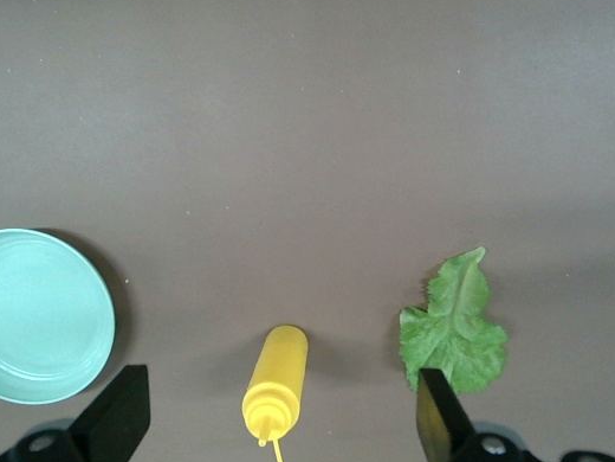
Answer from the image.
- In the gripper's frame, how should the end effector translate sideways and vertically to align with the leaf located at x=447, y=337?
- 0.152 m to the right, 0.111 m down
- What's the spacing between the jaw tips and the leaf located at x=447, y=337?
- about 0.363 m
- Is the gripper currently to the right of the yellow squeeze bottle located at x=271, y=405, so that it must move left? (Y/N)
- Y
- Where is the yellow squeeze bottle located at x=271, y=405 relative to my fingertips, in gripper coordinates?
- 0.024 m to the left, 0.116 m down, 0.185 m forward
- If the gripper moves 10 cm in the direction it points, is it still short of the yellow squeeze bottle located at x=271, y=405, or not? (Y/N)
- Y
